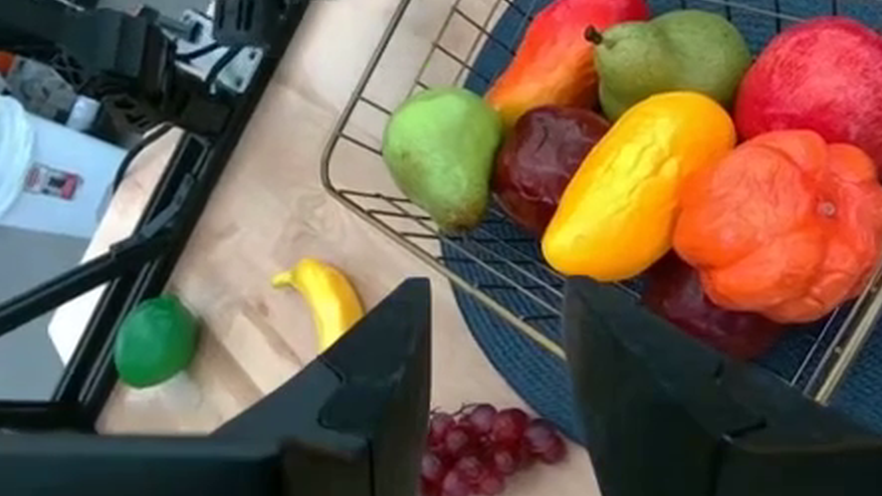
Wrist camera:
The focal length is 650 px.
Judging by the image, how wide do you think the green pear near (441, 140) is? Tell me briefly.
That'd be about 2.6 inches.

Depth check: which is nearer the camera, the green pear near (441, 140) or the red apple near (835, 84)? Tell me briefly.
The red apple, I think.

